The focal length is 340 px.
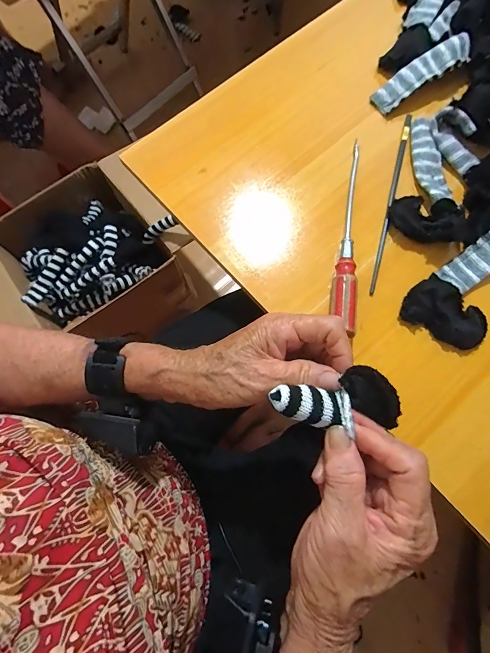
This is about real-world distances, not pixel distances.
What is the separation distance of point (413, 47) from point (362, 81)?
0.066m

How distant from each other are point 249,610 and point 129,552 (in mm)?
98

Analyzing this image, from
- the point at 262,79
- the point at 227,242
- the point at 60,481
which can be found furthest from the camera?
the point at 262,79

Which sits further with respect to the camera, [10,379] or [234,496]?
[234,496]

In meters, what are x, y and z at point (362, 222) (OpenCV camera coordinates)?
(0.131, -0.117, 0.385)

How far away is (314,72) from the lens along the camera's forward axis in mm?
453

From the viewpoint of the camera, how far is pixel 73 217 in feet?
2.410

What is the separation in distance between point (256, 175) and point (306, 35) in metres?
0.241

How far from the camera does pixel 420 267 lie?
1.194 ft

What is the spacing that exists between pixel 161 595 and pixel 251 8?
169.5cm

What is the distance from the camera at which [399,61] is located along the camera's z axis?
423 mm

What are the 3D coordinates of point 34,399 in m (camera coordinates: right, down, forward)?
(-0.180, 0.063, 0.294)

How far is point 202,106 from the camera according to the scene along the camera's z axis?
436 millimetres

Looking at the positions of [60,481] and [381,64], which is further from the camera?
[381,64]

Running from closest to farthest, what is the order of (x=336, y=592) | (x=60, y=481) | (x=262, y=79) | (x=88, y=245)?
(x=336, y=592) < (x=60, y=481) < (x=262, y=79) < (x=88, y=245)

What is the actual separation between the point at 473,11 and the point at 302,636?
2.155 ft

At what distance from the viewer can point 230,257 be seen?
0.376m

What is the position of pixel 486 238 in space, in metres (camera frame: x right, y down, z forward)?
(0.245, -0.090, 0.349)

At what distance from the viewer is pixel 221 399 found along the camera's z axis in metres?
0.239

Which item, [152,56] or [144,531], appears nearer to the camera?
[144,531]

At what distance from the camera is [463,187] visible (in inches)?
15.32

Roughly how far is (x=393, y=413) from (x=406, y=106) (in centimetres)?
39.4

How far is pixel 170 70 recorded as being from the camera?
50.80 inches
